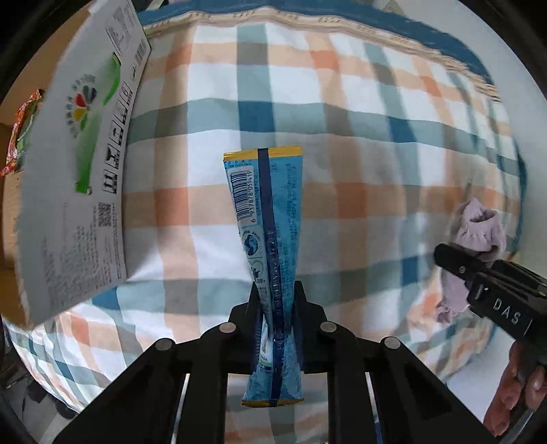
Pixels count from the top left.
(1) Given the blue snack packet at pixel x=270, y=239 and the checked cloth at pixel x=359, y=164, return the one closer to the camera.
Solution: blue snack packet
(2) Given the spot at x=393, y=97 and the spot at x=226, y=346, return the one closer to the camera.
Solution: spot at x=226, y=346
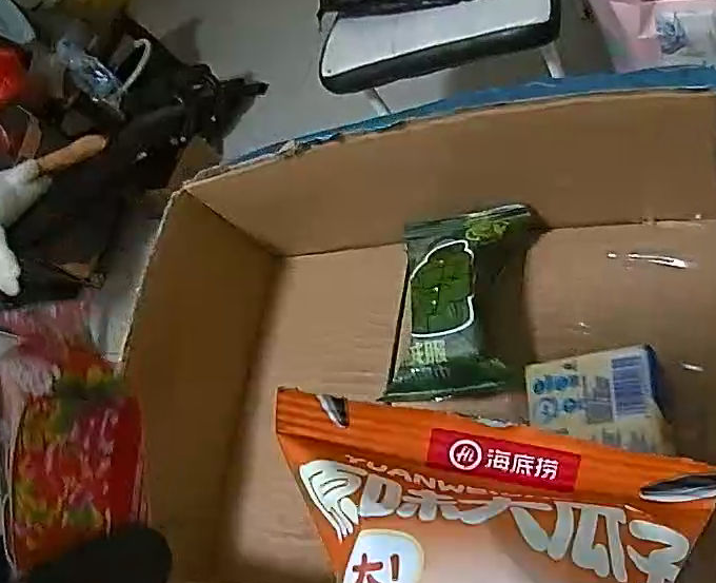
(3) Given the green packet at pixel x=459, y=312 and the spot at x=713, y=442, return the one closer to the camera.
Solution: spot at x=713, y=442
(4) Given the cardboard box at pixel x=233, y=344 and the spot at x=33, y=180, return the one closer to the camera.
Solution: cardboard box at pixel x=233, y=344
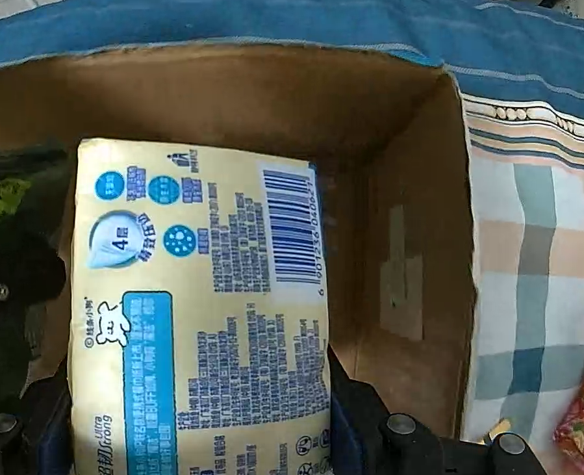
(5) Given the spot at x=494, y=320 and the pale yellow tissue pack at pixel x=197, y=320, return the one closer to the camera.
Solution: pale yellow tissue pack at pixel x=197, y=320
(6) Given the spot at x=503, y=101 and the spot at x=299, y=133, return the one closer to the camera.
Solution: spot at x=299, y=133
